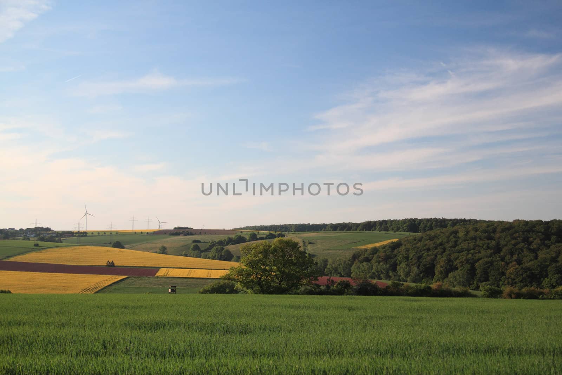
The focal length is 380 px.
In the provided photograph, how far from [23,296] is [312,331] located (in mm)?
28284

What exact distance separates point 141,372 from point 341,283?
4517cm

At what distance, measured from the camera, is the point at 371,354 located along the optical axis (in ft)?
29.6

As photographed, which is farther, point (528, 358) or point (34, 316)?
point (34, 316)

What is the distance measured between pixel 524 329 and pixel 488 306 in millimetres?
15144

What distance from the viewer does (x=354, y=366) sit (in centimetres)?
755

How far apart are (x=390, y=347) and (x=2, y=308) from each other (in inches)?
761

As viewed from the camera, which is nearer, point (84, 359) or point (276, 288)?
point (84, 359)

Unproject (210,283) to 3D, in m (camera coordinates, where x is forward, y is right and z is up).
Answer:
(59.22, -10.81, -14.79)

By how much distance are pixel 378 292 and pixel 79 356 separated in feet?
145

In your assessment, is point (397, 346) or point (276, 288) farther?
point (276, 288)

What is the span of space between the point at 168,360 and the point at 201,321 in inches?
275

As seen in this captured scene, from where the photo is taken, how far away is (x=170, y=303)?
24.3 meters

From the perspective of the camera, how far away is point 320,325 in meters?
14.8

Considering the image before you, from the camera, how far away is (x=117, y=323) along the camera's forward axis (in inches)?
569

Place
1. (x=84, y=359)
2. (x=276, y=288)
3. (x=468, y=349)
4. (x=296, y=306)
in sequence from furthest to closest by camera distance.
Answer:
(x=276, y=288)
(x=296, y=306)
(x=468, y=349)
(x=84, y=359)

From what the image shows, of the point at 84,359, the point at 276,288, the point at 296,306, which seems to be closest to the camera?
the point at 84,359

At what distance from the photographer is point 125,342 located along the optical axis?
1038 cm

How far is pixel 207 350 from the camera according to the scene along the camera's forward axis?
368 inches

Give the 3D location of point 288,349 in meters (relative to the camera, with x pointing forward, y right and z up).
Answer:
(9.46, 0.19, -4.00)

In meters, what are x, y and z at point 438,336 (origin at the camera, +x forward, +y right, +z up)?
(11.87, 4.86, -4.59)

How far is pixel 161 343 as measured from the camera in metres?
10.2

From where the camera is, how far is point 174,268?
78.7 metres
